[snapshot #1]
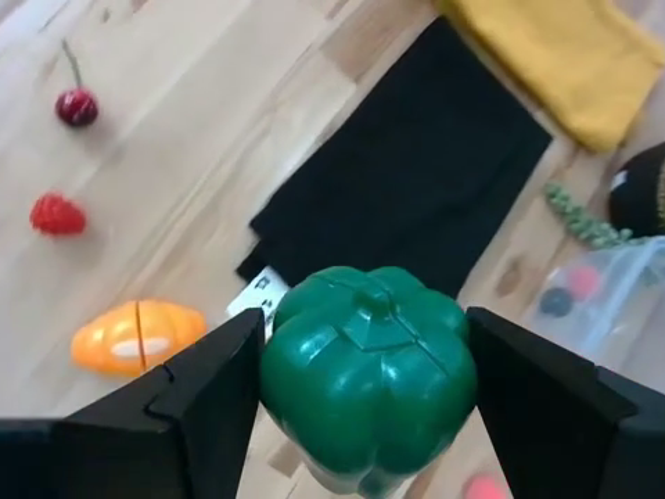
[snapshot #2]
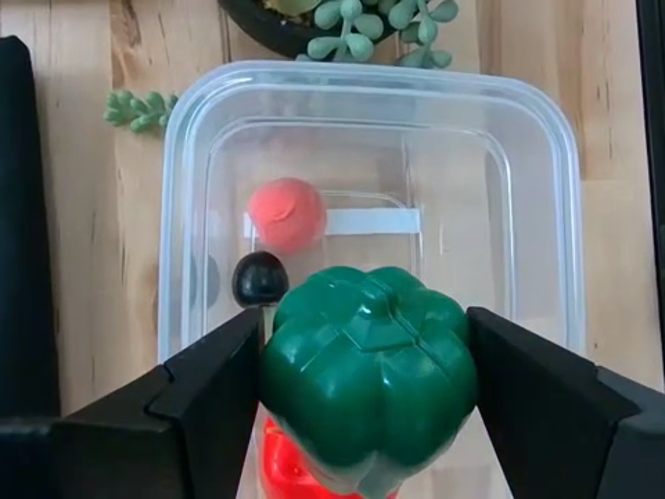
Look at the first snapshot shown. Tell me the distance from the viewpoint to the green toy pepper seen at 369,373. 3.2 inches
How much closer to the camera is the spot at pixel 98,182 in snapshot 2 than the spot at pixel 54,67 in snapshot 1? 2.7 inches
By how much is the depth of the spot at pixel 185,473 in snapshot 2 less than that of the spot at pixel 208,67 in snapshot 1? 9.4 inches
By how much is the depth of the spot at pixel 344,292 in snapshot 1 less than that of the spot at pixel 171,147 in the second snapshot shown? 1.1 inches
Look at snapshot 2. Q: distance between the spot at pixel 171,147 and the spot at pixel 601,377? 4.4 inches
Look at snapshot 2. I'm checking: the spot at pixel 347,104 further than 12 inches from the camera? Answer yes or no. no
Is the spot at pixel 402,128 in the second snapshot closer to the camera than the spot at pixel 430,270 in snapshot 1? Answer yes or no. yes
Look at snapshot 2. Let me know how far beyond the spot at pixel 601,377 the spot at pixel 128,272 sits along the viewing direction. 5.2 inches
